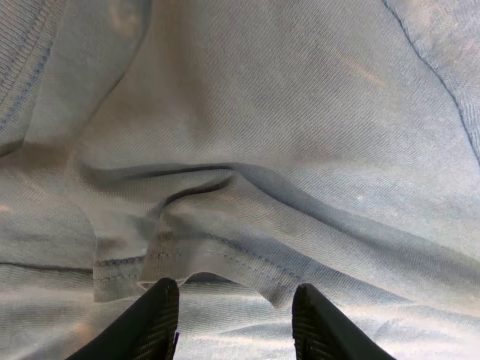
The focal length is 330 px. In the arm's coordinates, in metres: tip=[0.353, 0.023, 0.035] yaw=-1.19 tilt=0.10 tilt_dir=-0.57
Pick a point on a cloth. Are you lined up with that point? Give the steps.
Cloth: at (273, 145)
Where the gripper would land: (228, 234)
Gap right in the image ≈ 0.015 m
Gap up in the image ≈ 0.037 m
Image right, in the arm's axes = (cos(yaw), sin(yaw)) = (cos(-1.19), sin(-1.19)) = (0.372, -0.928)
Image up, in the arm's axes = (-sin(yaw), cos(yaw)) = (0.928, 0.372)
Move = gap right * image right + gap up * image up = 0.015 * (0.372, -0.928) + 0.037 * (0.928, 0.372) = (0.040, 0.000) m
Target = tip + move = (0.353, 0.023) + (0.040, 0.000) = (0.393, 0.023) m
Length of the move = sqrt(0.040^2 + 0.000^2) = 0.040 m
Lined up (within 0.02 m)? 0.040 >= 0.02, so no
